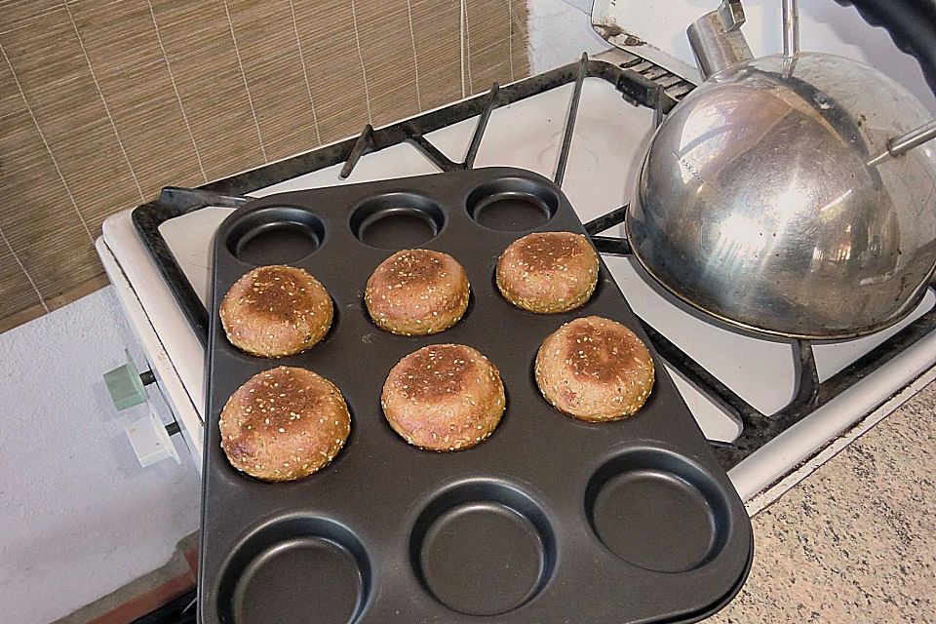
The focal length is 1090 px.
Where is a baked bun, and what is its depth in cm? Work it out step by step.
Pixel: (284, 424)
Endpoints: (221, 442), (347, 407)
Size in the image = sqrt((347 - 221)^2 + (442 - 407)^2) = 131 px
Physical size ≈ 7.5 cm
Depth = focal length * physical size / size in the image = 1090 * 7.5 / 131 = 62.4 cm
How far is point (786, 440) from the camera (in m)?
0.644
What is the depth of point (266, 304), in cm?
67.3
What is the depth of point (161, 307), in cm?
73.1
